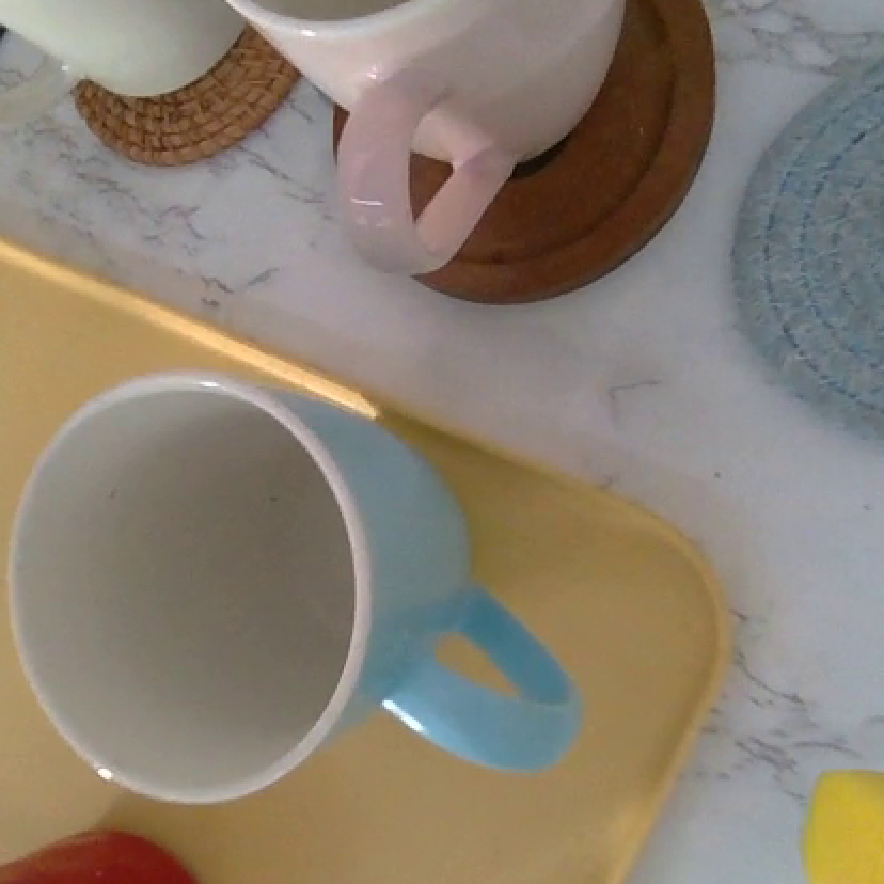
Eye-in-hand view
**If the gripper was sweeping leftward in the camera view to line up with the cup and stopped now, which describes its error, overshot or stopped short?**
stopped short

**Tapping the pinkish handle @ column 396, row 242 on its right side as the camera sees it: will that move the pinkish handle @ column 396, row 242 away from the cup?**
no

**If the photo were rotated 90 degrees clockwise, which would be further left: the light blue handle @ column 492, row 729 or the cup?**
the light blue handle

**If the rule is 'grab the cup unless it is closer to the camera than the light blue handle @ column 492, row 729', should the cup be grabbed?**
yes

